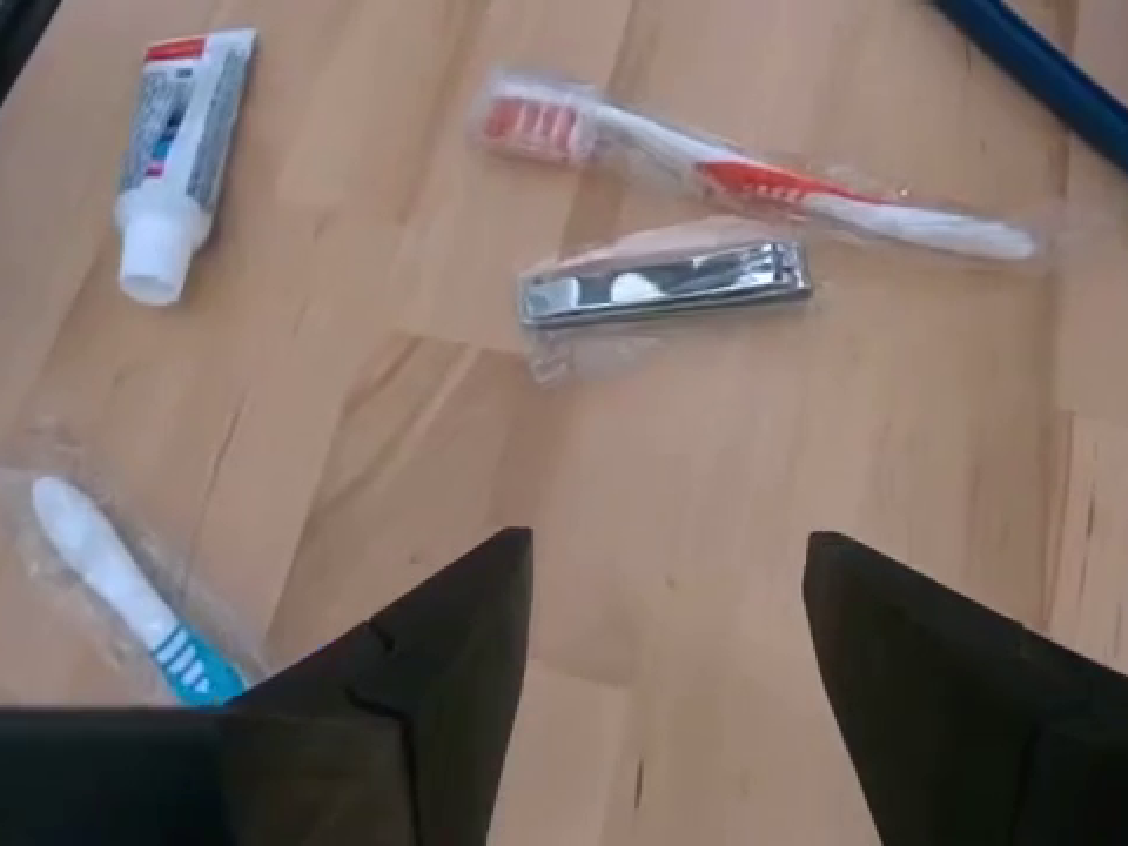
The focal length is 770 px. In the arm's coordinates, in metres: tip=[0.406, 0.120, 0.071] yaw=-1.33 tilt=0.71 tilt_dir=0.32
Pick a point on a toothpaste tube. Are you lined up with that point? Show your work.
Toothpaste tube: at (184, 153)
Where the gripper would land if lowered straight down: (676, 618)
Offset right in the image ≈ -0.140 m
Offset up in the image ≈ 0.129 m
Image right, in the arm's axes = (cos(yaw), sin(yaw)) = (cos(-1.33), sin(-1.33)) = (0.238, -0.971)
Image up, in the arm's axes = (-sin(yaw), cos(yaw)) = (0.971, 0.238)
Move = offset right * image right + offset up * image up = -0.140 * (0.238, -0.971) + 0.129 * (0.971, 0.238) = (0.092, 0.167) m
New position = tip + move = (0.406, 0.120) + (0.092, 0.167) = (0.498, 0.287) m
Distance to move = sqrt(0.092^2 + 0.167^2) = 0.191 m
Lined up (within 0.02 m)? 0.191 >= 0.02, so no
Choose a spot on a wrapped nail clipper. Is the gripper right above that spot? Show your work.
Wrapped nail clipper: at (666, 280)
Where the gripper would land if lowered straight down: (676, 618)
Offset right in the image ≈ -0.001 m
Offset up in the image ≈ 0.087 m
Image right, in the arm's axes = (cos(yaw), sin(yaw)) = (cos(-1.33), sin(-1.33)) = (0.238, -0.971)
Image up, in the arm's axes = (-sin(yaw), cos(yaw)) = (0.971, 0.238)
Move = offset right * image right + offset up * image up = -0.001 * (0.238, -0.971) + 0.087 * (0.971, 0.238) = (0.084, 0.022) m
New position = tip + move = (0.406, 0.120) + (0.084, 0.022) = (0.490, 0.142) m
Distance to move = sqrt(0.084^2 + 0.022^2) = 0.087 m
Lined up (within 0.02 m)? 0.087 >= 0.02, so no
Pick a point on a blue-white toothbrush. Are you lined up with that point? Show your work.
Blue-white toothbrush: at (113, 586)
Where the gripper would land if lowered straight down: (676, 618)
Offset right in the image ≈ -0.139 m
Offset up in the image ≈ 0.006 m
Image right, in the arm's axes = (cos(yaw), sin(yaw)) = (cos(-1.33), sin(-1.33)) = (0.238, -0.971)
Image up, in the arm's axes = (-sin(yaw), cos(yaw)) = (0.971, 0.238)
Move = offset right * image right + offset up * image up = -0.139 * (0.238, -0.971) + 0.006 * (0.971, 0.238) = (-0.027, 0.136) m
New position = tip + move = (0.406, 0.120) + (-0.027, 0.136) = (0.379, 0.256) m
Distance to move = sqrt((-0.027)^2 + 0.136^2) = 0.139 m
Lined up (within 0.02 m)? 0.139 >= 0.02, so no
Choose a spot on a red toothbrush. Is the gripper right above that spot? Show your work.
Red toothbrush: at (760, 175)
Where the gripper would land if lowered straight down: (676, 618)
Offset right in the image ≈ 0.026 m
Offset up in the image ≈ 0.122 m
Image right, in the arm's axes = (cos(yaw), sin(yaw)) = (cos(-1.33), sin(-1.33)) = (0.238, -0.971)
Image up, in the arm's axes = (-sin(yaw), cos(yaw)) = (0.971, 0.238)
Move = offset right * image right + offset up * image up = 0.026 * (0.238, -0.971) + 0.122 * (0.971, 0.238) = (0.125, 0.004) m
New position = tip + move = (0.406, 0.120) + (0.125, 0.004) = (0.531, 0.124) m
Distance to move = sqrt(0.125^2 + 0.004^2) = 0.125 m
Lined up (within 0.02 m)? 0.125 >= 0.02, so no
